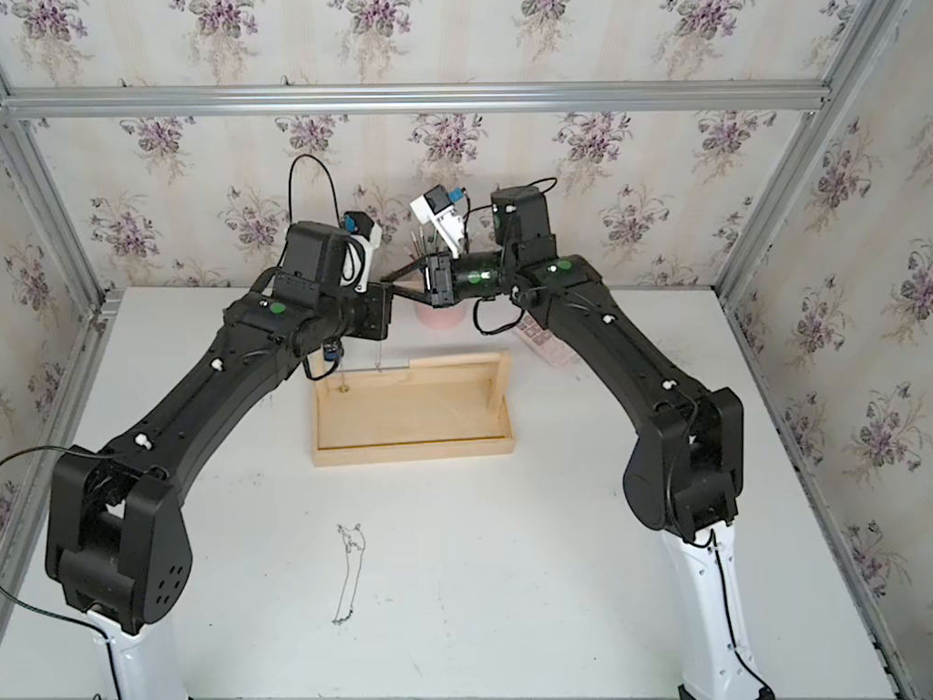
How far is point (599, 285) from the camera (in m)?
0.719
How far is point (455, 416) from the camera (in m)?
1.059
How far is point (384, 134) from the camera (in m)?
1.044
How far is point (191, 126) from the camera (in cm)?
102.0
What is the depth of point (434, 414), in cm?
105.7
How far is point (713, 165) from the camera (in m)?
1.086
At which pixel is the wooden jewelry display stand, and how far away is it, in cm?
(458, 409), 106.3 cm
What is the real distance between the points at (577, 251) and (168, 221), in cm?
72.8
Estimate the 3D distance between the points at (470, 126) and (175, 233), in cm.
54.0
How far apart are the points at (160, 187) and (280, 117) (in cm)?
24.0
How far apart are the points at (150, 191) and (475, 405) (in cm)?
63.9
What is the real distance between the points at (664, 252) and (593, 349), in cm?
66.3
